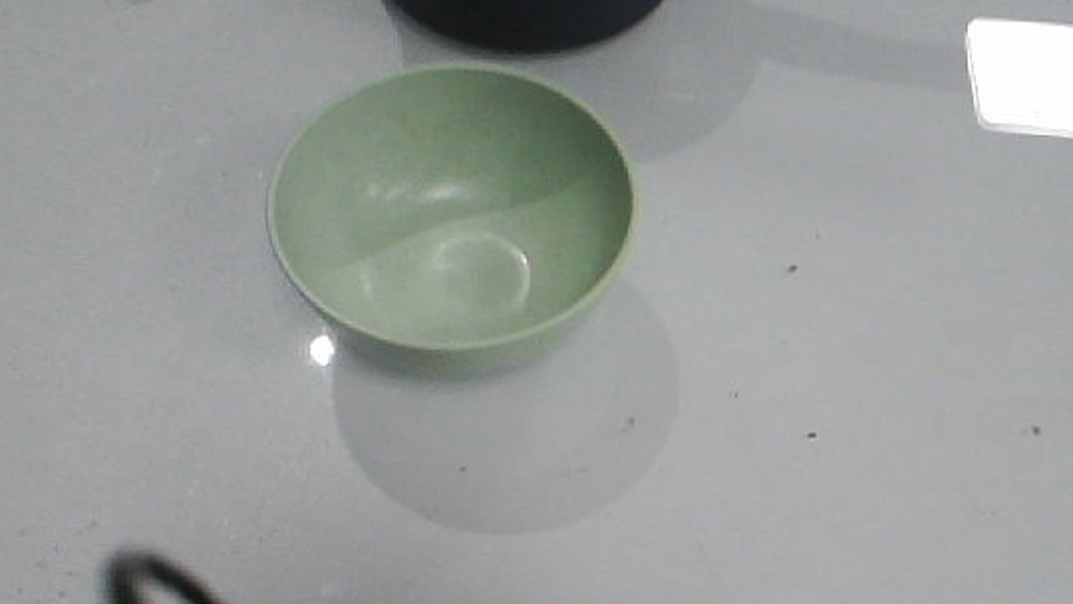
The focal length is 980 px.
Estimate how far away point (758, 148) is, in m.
0.45
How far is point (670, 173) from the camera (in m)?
0.45
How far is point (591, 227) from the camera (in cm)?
39.6
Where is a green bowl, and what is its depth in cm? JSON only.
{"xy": [452, 211], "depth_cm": 43.2}
